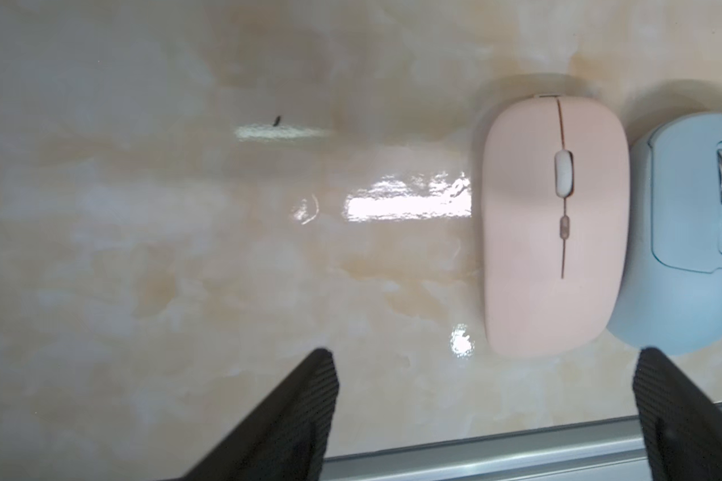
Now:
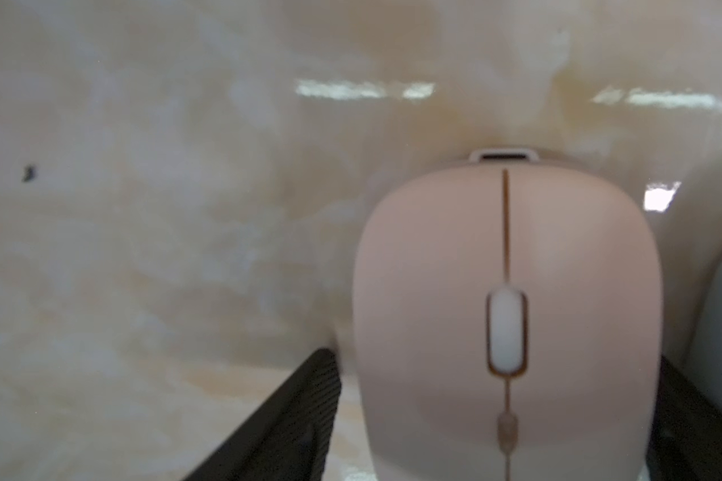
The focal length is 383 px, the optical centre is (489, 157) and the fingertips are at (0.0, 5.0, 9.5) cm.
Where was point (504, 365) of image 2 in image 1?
[563, 190]
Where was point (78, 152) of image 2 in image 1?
[313, 104]
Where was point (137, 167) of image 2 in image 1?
[349, 111]
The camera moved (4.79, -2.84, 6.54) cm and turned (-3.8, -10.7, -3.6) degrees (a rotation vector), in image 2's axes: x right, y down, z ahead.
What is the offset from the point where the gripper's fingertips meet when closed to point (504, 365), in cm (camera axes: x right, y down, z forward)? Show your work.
In image 1: (563, 190)
Lens distortion: small
With the camera's turn undone = (563, 190) rotated by (3.8, 10.7, 3.6) degrees = (639, 173)
Disparity in y = 173 - 365 = -192 px
Pixels from centre = 173 - 157 = 16 px
Depth = (focal length · move down - pixels from centre · move ahead) / disparity = (383 · (-2.84) - 16 · 6.54) / (-192) = (-1087.72 - 104.64) / (-192) = -1192.36 / (-192) = 6.2 cm
Right of the camera ≈ 0.3 cm
Down from the camera ≈ 3.2 cm
Offset = (right, down, depth) - fingertips = (0.3, 3.2, 6.2) - (0.0, 5.0, 9.5) = (0.3, -1.8, -3.3) cm
Would the fingertips close on that exact spot? no
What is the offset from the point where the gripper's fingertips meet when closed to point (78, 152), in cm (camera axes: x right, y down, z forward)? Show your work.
In image 1: (313, 104)
Lens distortion: small
With the camera's turn undone = (313, 104) rotated by (3.8, 10.7, 3.6) degrees = (396, 74)
Disparity in x = 396 - 78 = 318 px
Pixels from centre = 396 - 489 = -93 px
Depth = (focal length · move right - pixels from centre · move ahead) / disparity = (383 · 4.79 - (-93) · 6.54) / 318 = (1834.57 - (-608.22)) / 318 = 2442.79 / 318 = 7.7 cm
Right of the camera = (x - centre x) · depth / focal length = (78 - 489) · 7.7 / 383 = -8.3 cm
Down from the camera = (y - centre y) · depth / focal length = (152 - 157) · 7.7 / 383 = -0.1 cm
Offset = (right, down, depth) - fingertips = (-8.3, -0.1, 7.7) - (0.0, 5.0, 9.5) = (-8.3, -5.1, -1.8) cm
Would the fingertips close on that exact spot? no
